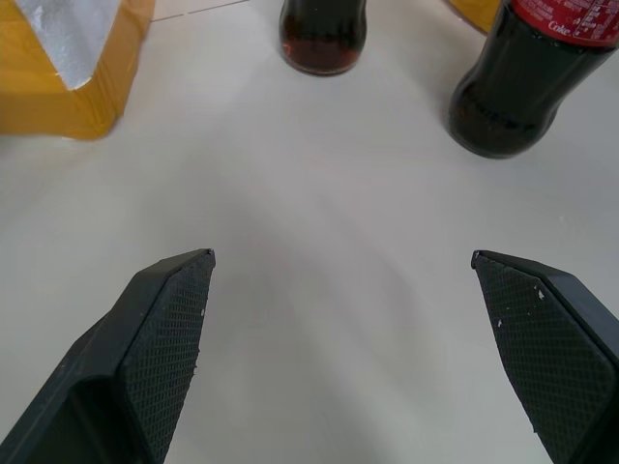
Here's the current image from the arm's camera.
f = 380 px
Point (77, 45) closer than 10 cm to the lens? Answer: No.
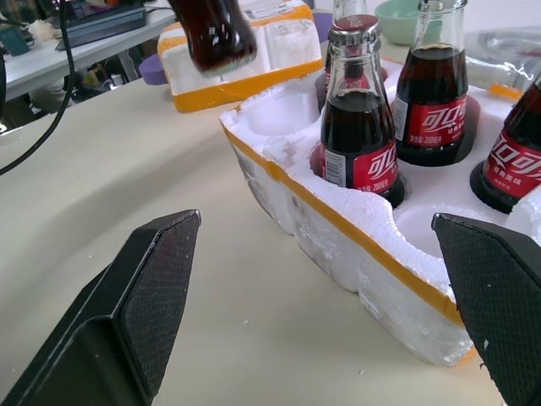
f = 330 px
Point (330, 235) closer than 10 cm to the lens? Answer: No.
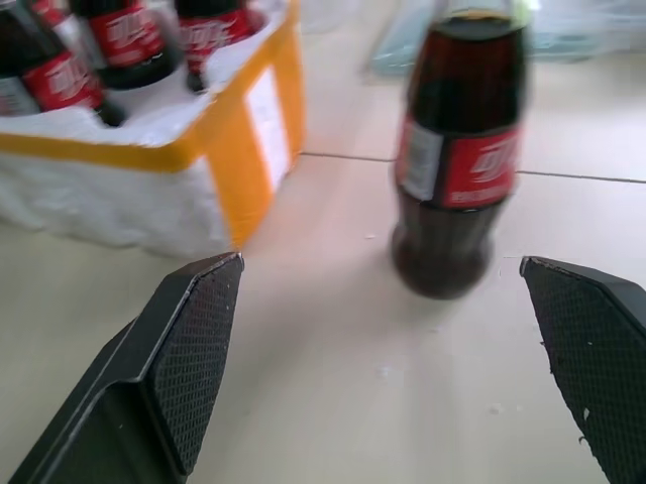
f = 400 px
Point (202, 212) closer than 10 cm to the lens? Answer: No.
